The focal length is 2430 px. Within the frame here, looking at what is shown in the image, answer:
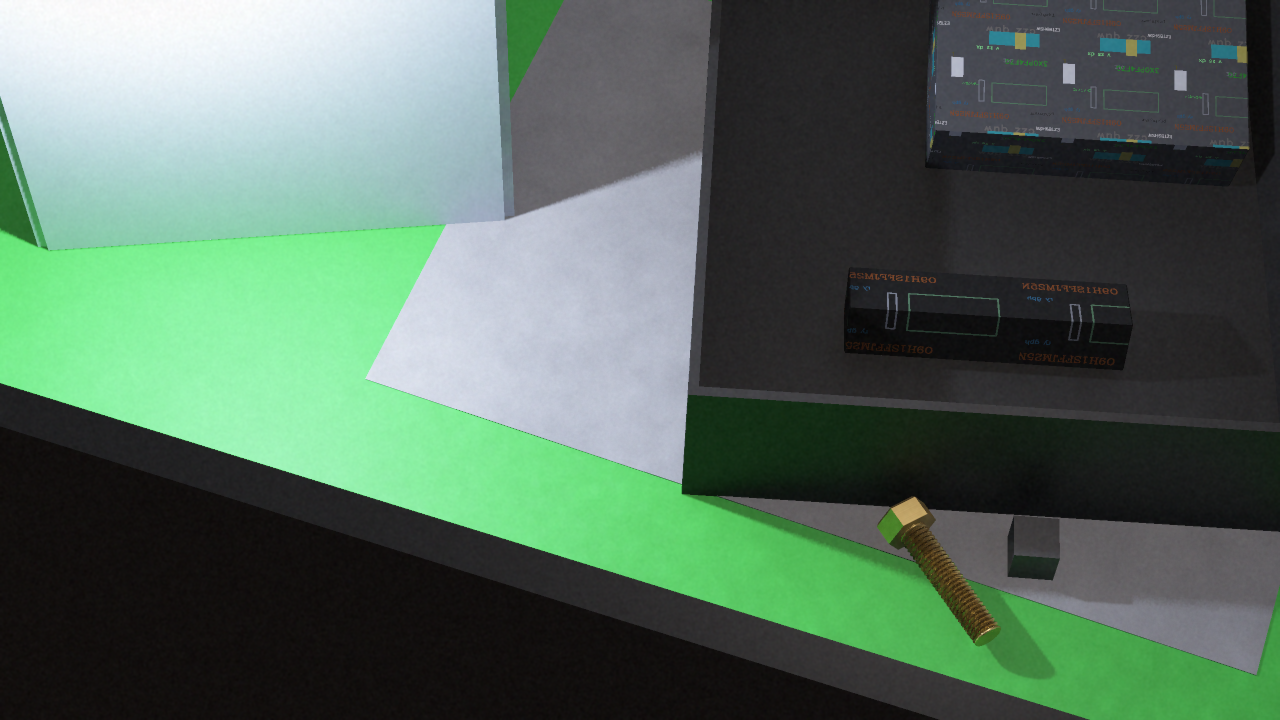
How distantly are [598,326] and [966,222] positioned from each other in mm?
272

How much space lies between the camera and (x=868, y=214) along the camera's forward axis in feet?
5.597

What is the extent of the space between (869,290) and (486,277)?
0.264 metres

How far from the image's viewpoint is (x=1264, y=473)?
151.5cm

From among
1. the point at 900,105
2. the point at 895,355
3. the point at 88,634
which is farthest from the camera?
the point at 900,105

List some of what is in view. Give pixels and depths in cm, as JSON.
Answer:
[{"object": "bolt", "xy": [937, 567], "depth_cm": 152.8}, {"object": "box", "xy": [987, 318], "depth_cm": 160.1}]

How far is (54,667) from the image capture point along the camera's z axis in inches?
49.57

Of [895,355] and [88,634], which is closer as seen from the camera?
[88,634]

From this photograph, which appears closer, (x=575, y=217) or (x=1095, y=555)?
(x=1095, y=555)

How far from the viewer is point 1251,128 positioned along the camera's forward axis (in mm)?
1753

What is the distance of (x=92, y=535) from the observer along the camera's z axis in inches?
43.63

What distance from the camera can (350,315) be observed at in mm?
1654

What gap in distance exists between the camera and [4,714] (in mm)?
1343

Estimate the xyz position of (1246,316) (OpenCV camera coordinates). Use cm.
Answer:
(41.5, -3.0, 166.4)

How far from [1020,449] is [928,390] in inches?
5.07

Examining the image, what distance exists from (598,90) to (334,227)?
223mm

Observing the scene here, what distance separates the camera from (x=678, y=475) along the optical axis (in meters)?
1.588

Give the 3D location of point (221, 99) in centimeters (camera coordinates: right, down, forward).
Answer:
(-26.9, -16.7, 156.3)
